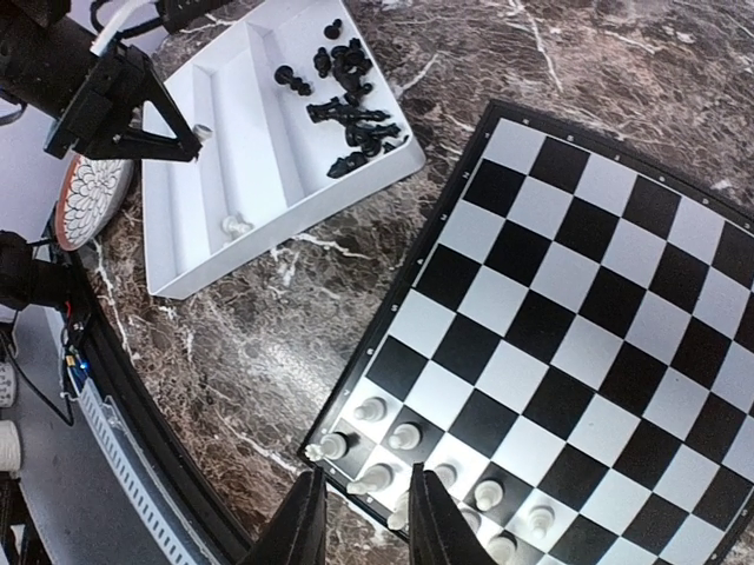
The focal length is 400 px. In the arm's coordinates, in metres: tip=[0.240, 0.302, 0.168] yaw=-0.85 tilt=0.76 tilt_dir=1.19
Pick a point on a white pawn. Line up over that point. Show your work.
White pawn: pixel (407, 436)
Spot straight below the gripper: (465, 420)
Gap right in the picture ≈ -0.033 m
Gap up in the picture ≈ -0.008 m
Picture right, in the arm's axes = (cos(yaw), sin(yaw)) = (cos(-0.85), sin(-0.85)) = (0.660, -0.751)
Picture up, in the arm's axes = (-sin(yaw), cos(yaw)) = (0.751, 0.660)
Move = gap right × picture right + gap up × picture up = -0.033 × (0.660, -0.751) + (-0.008) × (0.751, 0.660) = (-0.028, 0.020) m
Goal = tip + move = (0.240, 0.302) + (-0.028, 0.020) = (0.212, 0.322) m
Distance to move = √((-0.028)² + 0.020²) = 0.034 m
Lined up before moving (within 0.02 m)? 0.034 ≥ 0.02, so no
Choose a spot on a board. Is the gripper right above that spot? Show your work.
Board: pixel (561, 330)
Spot straight below the gripper: (465, 420)
Gap right in the picture ≈ 0.058 m
Gap up in the picture ≈ 0.049 m
Picture right, in the arm's axes = (cos(yaw), sin(yaw)) = (cos(-0.85), sin(-0.85)) = (0.660, -0.751)
Picture up, in the arm's axes = (-sin(yaw), cos(yaw)) = (0.751, 0.660)
Move = gap right × picture right + gap up × picture up = 0.058 × (0.660, -0.751) + 0.049 × (0.751, 0.660) = (0.075, -0.011) m
Goal = tip + move = (0.240, 0.302) + (0.075, -0.011) = (0.315, 0.291) m
Distance to move = √(0.075² + (-0.011)²) = 0.076 m
Lined up (within 0.02 m)? 0.076 ≥ 0.02, so no
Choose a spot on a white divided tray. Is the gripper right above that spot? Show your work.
White divided tray: pixel (184, 197)
Spot straight below the gripper: (465, 420)
Gap right in the picture ≈ -0.274 m
Gap up in the picture ≈ 0.201 m
Picture right, in the arm's axes = (cos(yaw), sin(yaw)) = (cos(-0.85), sin(-0.85)) = (0.660, -0.751)
Picture up, in the arm's axes = (-sin(yaw), cos(yaw)) = (0.751, 0.660)
Move = gap right × picture right + gap up × picture up = -0.274 × (0.660, -0.751) + 0.201 × (0.751, 0.660) = (-0.030, 0.338) m
Goal = tip + move = (0.240, 0.302) + (-0.030, 0.338) = (0.210, 0.640) m
Distance to move = √((-0.030)² + 0.338²) = 0.339 m
Lined up (within 0.02 m)? 0.339 ≥ 0.02, so no
